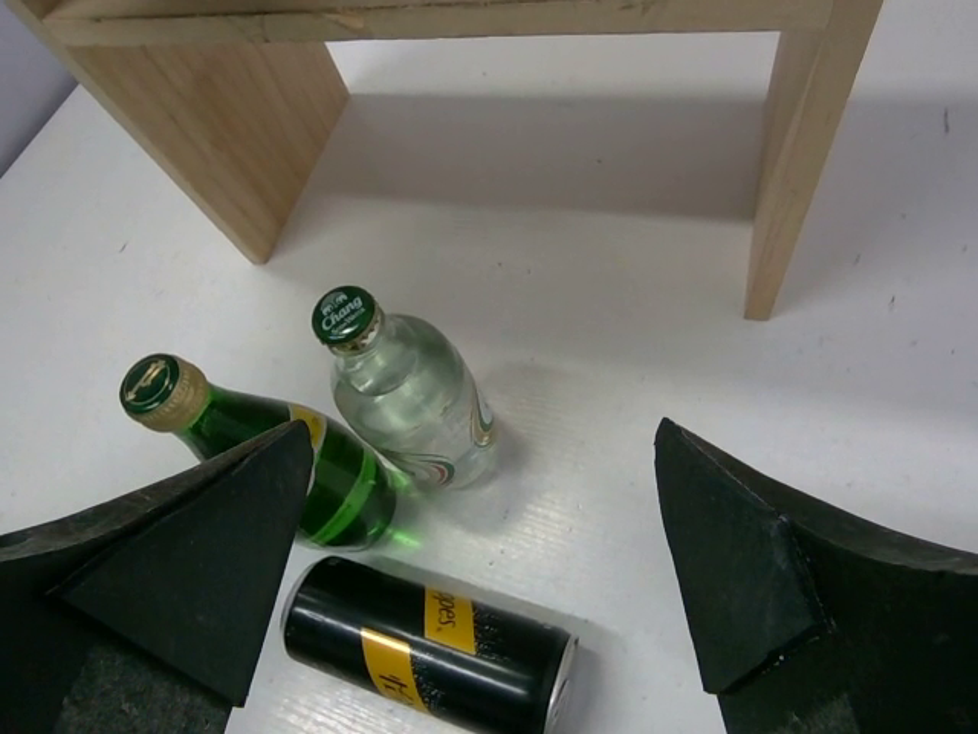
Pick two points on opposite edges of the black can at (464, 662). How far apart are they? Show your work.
Real size ≈ 14.2 cm
Opposite edges: (286, 605), (564, 694)
Apparent size = √((564 - 286)² + (694 - 605)²) = 292 px
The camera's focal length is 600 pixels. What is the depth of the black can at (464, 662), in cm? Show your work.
Depth = focal length · real size / apparent size = 600 · 14.2 / 292 = 29.2 cm
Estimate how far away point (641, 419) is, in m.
0.367
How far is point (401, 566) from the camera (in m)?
0.358
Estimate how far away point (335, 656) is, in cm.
29.2
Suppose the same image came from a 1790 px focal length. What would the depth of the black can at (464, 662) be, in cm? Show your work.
Depth = focal length · real size / apparent size = 1790 · 14.2 / 292 = 87.0 cm
